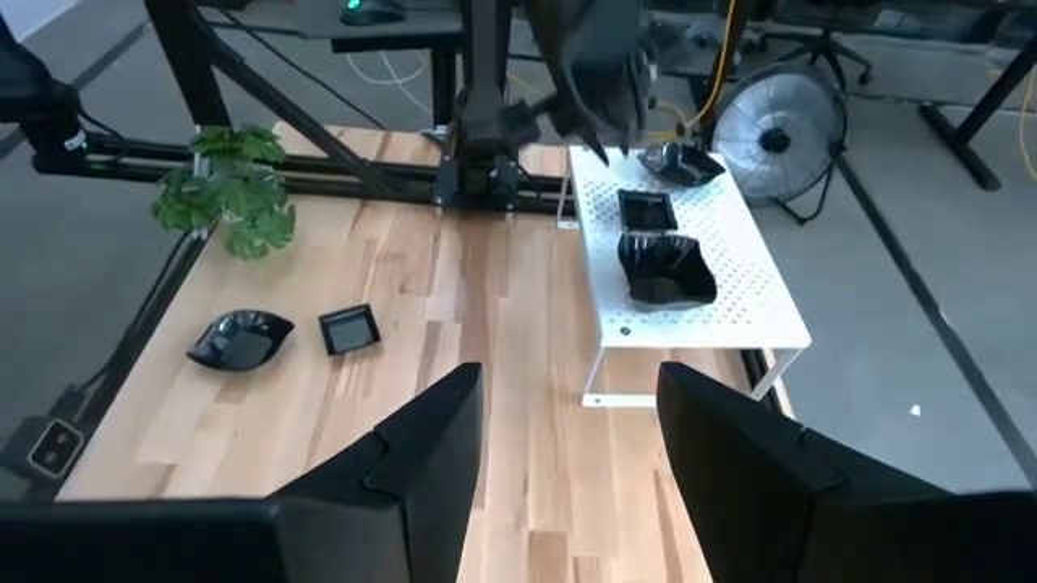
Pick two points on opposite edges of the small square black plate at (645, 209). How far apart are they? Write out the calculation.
True size ~ 6.0 cm
Edge pixels: (621, 209), (673, 213)
Size in pixels = sqrt((673 - 621)**2 + (213 - 209)**2) = 52 px
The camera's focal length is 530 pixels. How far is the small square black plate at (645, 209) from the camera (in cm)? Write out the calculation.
Depth = focal length * true size / size in pixels = 530 * 6.0 / 52 = 61.2 cm
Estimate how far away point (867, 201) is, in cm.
240.0
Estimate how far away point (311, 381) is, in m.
0.595
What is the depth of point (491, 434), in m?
0.575
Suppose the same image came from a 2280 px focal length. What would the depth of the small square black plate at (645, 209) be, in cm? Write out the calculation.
Depth = focal length * true size / size in pixels = 2280 * 6.0 / 52 = 263.1 cm
